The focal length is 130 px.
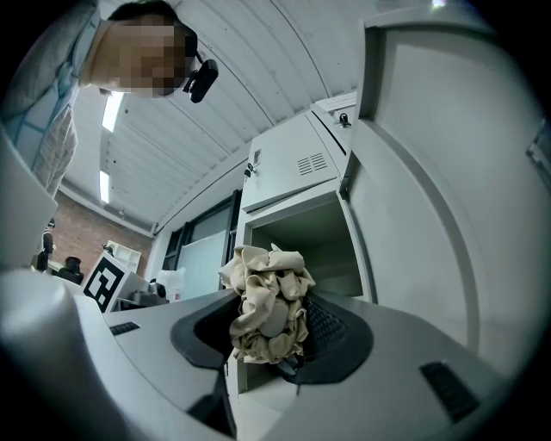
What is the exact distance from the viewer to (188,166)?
1.814 metres

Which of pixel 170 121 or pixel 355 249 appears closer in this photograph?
pixel 355 249

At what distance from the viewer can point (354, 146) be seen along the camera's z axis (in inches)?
5.40

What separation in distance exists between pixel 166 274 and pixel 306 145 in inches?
60.58

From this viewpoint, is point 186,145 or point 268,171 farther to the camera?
point 186,145

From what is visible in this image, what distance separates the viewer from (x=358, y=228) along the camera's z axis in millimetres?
185

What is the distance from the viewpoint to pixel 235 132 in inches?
57.58

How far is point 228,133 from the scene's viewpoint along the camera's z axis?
147.2 centimetres

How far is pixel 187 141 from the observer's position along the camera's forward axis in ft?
4.761

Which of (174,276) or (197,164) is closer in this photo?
(174,276)

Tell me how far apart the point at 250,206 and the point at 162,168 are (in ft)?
8.213

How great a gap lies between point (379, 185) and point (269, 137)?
49.0 cm

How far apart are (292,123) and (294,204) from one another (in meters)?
0.401

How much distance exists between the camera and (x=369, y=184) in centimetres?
13.4

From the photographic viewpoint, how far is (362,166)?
13.8 centimetres

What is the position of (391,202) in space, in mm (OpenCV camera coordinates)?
(111, -18, 99)

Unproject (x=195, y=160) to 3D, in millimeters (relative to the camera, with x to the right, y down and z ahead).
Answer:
(-1231, -959, 1741)
